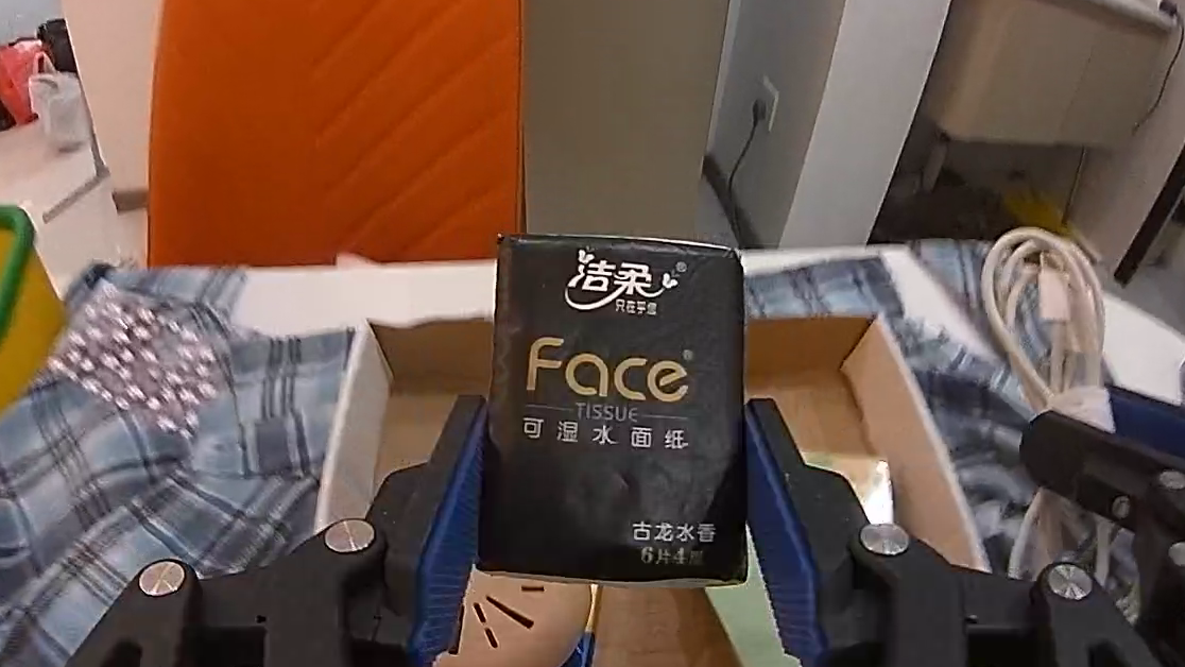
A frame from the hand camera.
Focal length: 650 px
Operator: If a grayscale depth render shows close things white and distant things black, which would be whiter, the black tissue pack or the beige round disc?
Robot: The black tissue pack
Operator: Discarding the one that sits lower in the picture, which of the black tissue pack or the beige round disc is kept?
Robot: The black tissue pack
